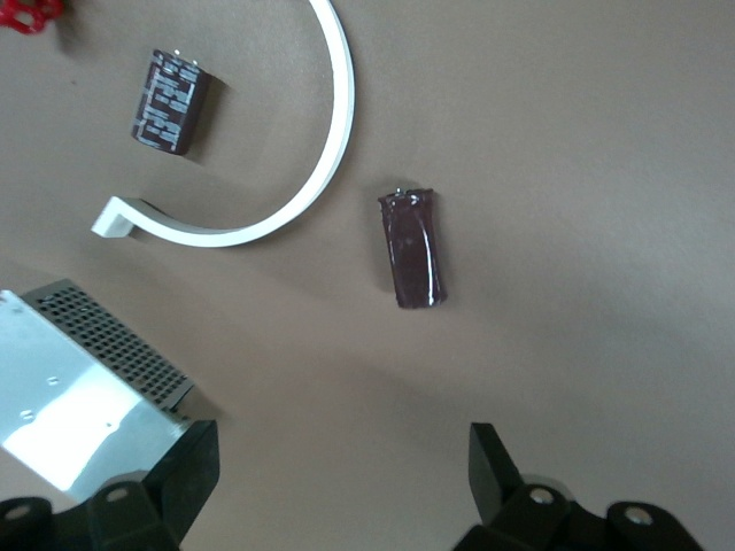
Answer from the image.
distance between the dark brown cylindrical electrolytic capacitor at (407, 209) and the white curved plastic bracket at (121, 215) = 16 centimeters
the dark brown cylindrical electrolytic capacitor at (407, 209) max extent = 6 centimeters
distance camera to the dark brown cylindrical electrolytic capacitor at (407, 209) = 23 centimeters
